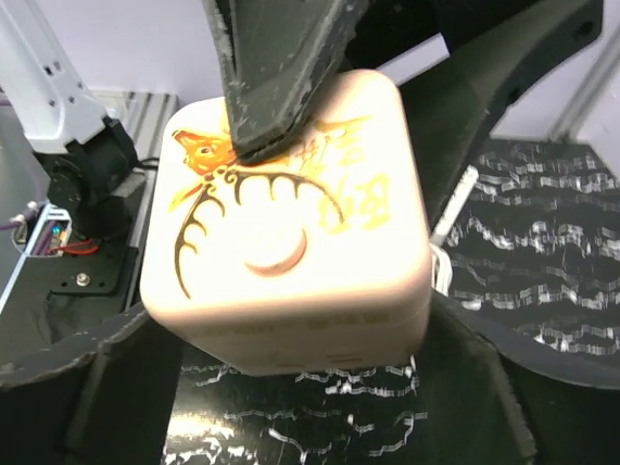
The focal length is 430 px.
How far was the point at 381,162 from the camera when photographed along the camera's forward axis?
8.1 cm

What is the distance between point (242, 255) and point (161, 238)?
1.9cm

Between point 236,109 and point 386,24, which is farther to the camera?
point 386,24

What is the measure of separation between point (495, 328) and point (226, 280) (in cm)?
6.4

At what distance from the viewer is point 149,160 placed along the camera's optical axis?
611 mm

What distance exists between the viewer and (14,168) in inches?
22.60

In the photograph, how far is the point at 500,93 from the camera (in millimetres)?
146

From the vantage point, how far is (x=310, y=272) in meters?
0.074

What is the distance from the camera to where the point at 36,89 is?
358 millimetres

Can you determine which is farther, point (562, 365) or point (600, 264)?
point (600, 264)

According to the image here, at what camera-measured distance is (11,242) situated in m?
0.495

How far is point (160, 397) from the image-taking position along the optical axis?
4.47 inches

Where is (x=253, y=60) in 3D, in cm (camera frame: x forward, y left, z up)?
(9.3, 1.2, 3.8)

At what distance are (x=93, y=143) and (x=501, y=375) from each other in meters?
0.428

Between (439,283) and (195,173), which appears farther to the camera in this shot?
(439,283)

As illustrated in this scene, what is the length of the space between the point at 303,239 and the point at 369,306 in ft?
0.054

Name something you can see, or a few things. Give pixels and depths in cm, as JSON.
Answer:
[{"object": "socket cube", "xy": [287, 221], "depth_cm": 7.7}]

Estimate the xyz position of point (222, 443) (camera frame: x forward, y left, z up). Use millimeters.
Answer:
(381, 80, -192)
